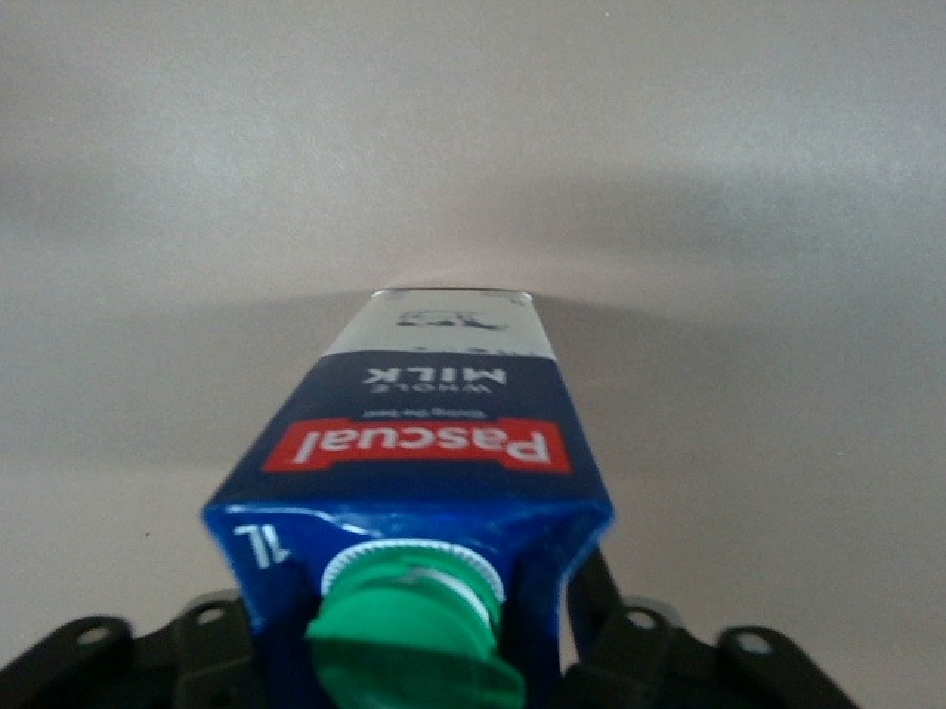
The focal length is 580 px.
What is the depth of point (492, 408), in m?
0.134
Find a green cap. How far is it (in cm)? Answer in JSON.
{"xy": [402, 634], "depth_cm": 9.5}
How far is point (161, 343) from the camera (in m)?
0.281
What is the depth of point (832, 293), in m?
0.274
